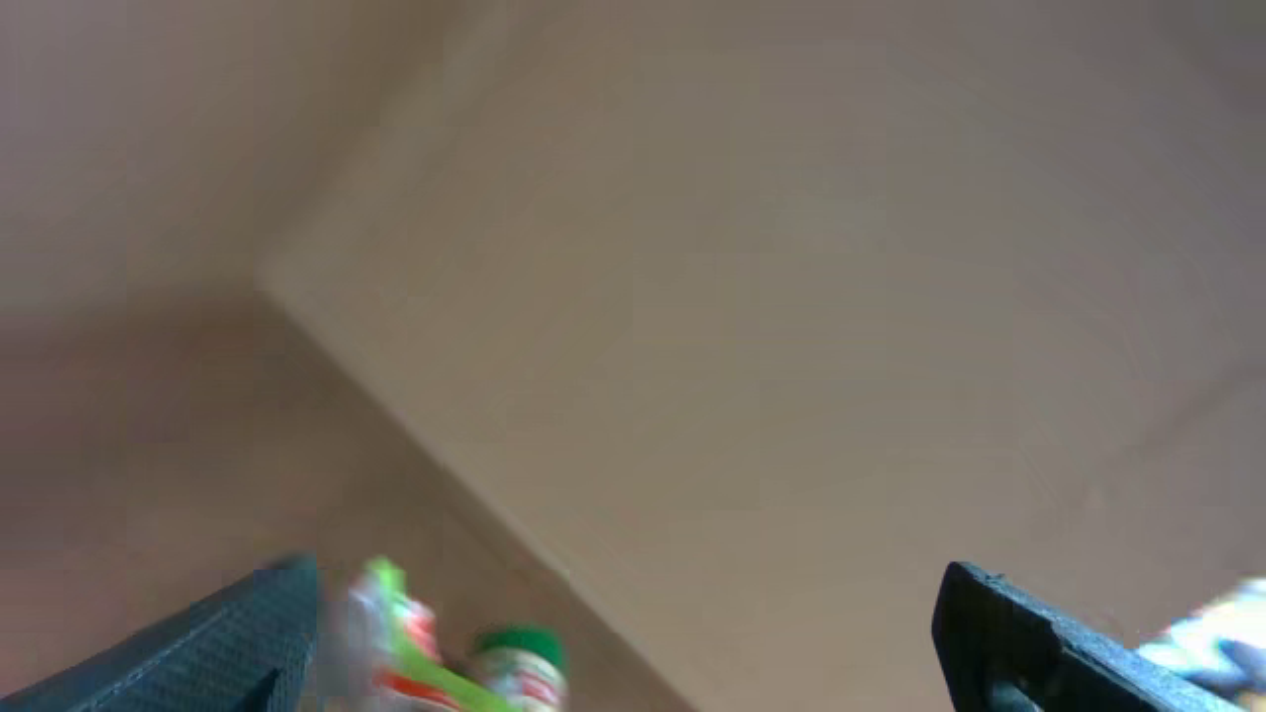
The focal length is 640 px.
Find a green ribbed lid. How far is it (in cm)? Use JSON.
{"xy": [529, 639], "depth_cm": 44.9}
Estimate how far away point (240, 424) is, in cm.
49.7
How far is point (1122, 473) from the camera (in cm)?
52.7
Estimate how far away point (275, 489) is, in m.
0.477
